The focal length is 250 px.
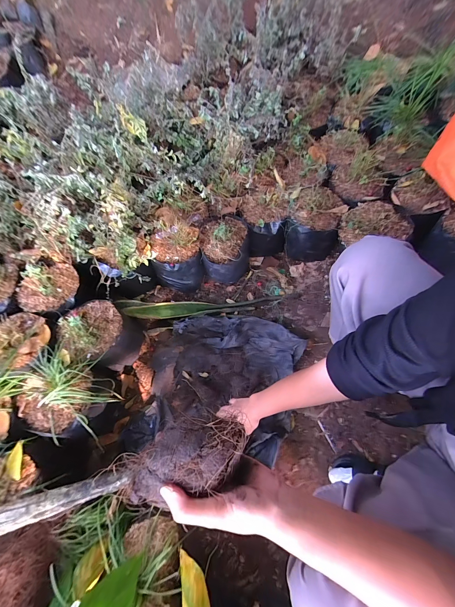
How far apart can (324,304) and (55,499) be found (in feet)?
2.300

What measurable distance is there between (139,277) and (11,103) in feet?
2.416

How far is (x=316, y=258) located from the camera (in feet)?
2.506

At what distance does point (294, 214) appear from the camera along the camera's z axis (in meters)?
0.658

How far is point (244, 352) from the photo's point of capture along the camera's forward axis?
0.704 meters

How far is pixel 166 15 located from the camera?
4.135 feet

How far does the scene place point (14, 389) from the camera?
513mm

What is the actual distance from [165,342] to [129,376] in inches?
5.17

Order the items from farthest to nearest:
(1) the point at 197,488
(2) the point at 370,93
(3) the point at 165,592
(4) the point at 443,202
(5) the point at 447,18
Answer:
1. (5) the point at 447,18
2. (2) the point at 370,93
3. (4) the point at 443,202
4. (3) the point at 165,592
5. (1) the point at 197,488

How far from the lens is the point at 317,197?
645 mm

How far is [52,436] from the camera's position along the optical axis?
0.476 m

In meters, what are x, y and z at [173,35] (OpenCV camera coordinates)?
(-0.276, -1.356, 1.254)

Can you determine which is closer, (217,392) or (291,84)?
(217,392)

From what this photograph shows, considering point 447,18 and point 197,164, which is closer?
point 197,164

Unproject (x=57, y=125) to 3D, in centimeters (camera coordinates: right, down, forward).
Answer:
(-54.0, -56.4, 78.6)

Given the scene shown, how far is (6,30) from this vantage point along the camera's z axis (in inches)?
45.26

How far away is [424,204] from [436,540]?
65.4 cm

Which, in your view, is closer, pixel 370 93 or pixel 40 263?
pixel 40 263

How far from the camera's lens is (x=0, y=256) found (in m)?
0.683

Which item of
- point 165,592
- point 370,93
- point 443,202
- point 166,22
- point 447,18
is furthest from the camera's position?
point 166,22

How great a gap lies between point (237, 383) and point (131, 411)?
28.8 cm

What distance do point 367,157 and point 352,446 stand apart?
0.740 m

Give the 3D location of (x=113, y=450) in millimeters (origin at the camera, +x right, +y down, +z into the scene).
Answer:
(-283, 364, 612)
